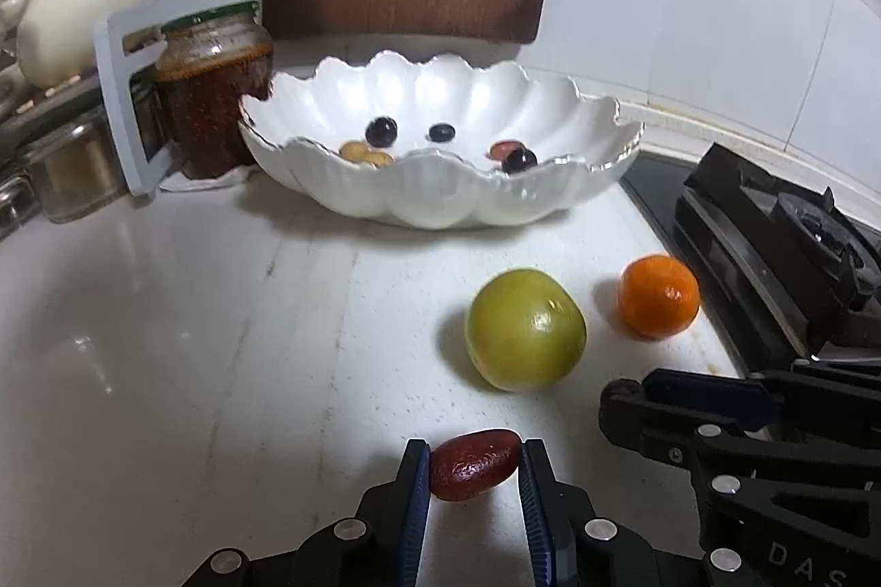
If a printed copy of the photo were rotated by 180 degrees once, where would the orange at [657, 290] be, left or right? left
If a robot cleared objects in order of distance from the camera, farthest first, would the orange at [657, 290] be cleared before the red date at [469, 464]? yes
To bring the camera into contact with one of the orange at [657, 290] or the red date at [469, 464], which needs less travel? the red date
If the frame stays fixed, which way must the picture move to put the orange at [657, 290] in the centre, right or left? left
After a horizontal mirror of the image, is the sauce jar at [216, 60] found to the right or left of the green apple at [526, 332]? right
